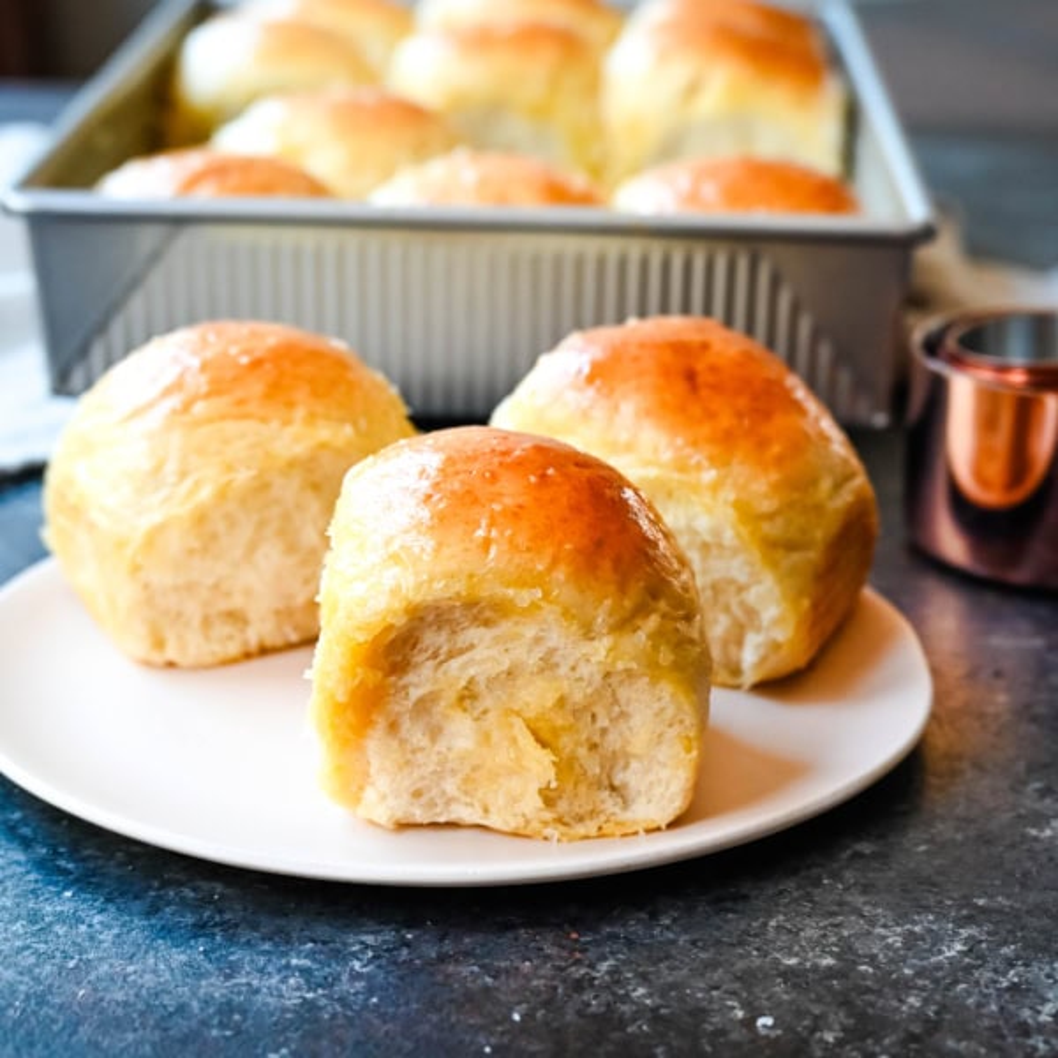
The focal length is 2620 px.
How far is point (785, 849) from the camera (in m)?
0.449
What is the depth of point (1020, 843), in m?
0.457
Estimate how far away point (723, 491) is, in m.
0.484
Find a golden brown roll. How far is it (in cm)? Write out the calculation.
Pixel: (506, 642)
Endpoints: (376, 455), (637, 829)
Apparent size = sqrt((637 - 376)^2 + (829 - 455)^2) = 456 px
Real size ≈ 7.6 cm
Depth = focal length * real size / apparent size = 2620 * 7.6 / 456 = 43.7 cm
